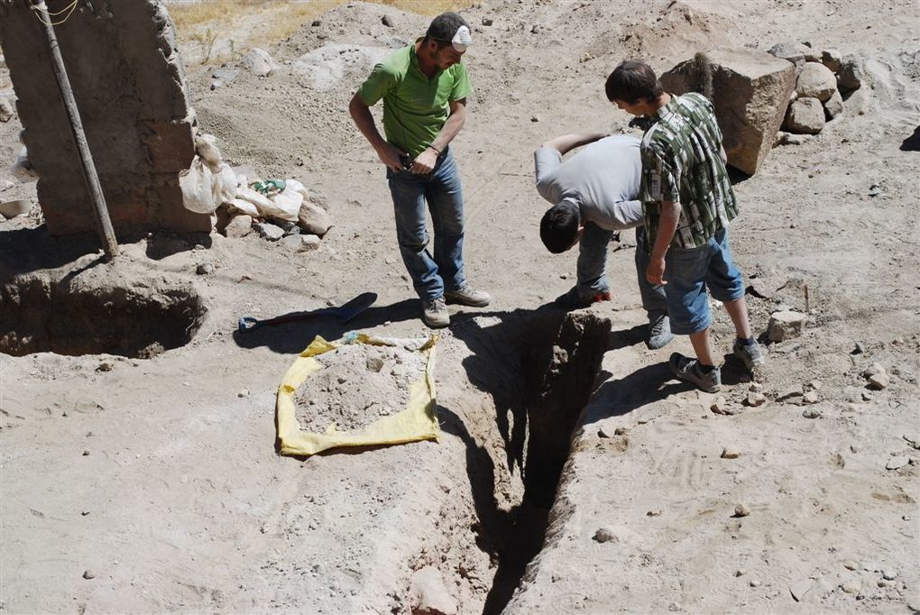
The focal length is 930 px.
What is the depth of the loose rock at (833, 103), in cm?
776.6
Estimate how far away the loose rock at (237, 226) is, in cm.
705.1
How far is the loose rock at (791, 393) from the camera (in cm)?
474.6
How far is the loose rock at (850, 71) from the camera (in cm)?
791.0
